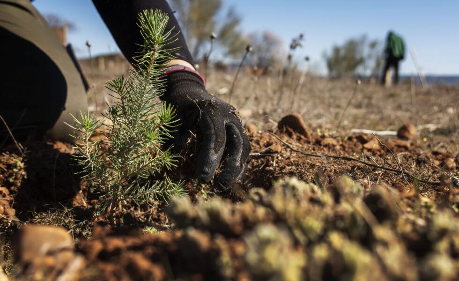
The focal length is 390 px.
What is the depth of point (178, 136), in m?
0.613
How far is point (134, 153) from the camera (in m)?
0.542
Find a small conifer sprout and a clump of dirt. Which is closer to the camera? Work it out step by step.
Small conifer sprout: at (133, 128), depth: about 51.2 cm
Clump of dirt: at (293, 125), depth: about 82.0 cm
Depths: 51.2 < 82.0
Closer to the camera: small conifer sprout
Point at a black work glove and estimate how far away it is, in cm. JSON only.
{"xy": [210, 128], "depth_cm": 58.2}
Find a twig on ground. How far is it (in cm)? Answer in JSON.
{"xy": [355, 159], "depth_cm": 59.3}
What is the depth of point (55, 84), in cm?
87.8
